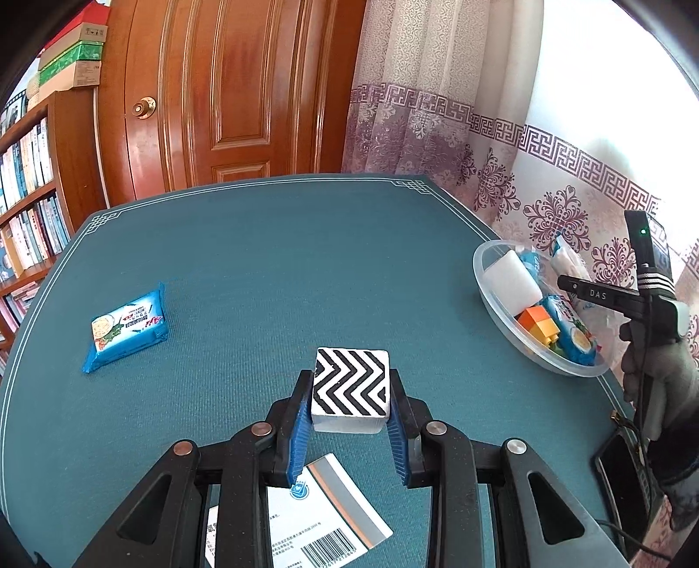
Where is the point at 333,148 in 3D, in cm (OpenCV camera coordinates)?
(-6.0, -53.0, 78.5)

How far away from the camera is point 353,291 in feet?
0.881

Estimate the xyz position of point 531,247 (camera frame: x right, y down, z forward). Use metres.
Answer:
(0.252, -0.083, 0.309)

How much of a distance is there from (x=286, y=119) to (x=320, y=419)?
0.868m

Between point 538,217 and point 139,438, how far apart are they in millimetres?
577

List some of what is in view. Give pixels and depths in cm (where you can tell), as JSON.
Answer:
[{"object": "teal table mat", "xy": [271, 262], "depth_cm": 28.5}, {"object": "barcode", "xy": [329, 549]}, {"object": "blue snack packet", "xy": [126, 332], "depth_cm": 16.9}, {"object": "wooden door", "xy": [226, 87]}]

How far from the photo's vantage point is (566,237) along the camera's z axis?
0.349 metres

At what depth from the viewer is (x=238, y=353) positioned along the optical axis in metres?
0.202

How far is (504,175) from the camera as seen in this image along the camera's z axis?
0.426 metres

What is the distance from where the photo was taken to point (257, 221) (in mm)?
343

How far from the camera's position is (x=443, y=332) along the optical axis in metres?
0.244

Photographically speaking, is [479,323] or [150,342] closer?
[150,342]

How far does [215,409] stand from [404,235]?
1.025 ft

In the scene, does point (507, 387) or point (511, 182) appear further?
point (511, 182)

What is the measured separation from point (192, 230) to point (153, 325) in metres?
0.190

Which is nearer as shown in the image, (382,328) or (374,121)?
(382,328)

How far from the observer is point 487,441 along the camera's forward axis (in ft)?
0.555

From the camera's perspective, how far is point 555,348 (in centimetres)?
22.2
